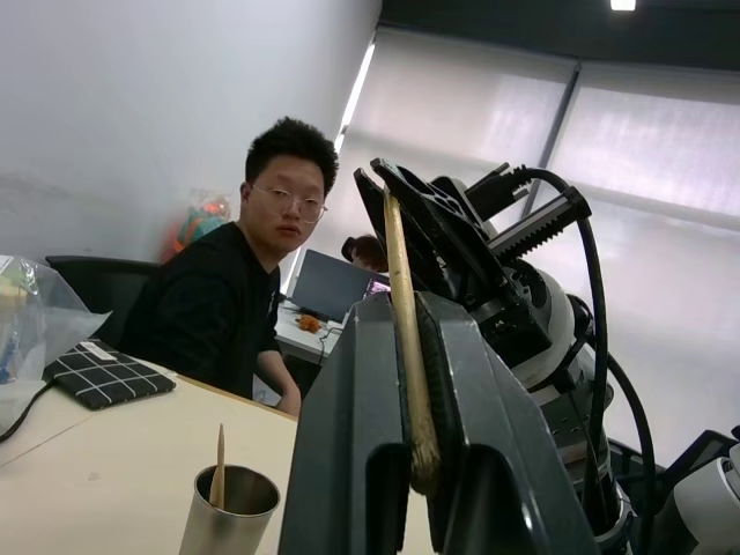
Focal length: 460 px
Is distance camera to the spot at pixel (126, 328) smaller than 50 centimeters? no
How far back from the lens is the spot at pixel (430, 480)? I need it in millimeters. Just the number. 64
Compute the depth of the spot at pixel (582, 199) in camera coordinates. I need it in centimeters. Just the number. 18.2
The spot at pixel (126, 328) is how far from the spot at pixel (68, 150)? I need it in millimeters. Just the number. 416
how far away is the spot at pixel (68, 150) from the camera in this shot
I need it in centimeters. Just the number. 98.8
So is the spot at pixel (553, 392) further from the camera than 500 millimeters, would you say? no
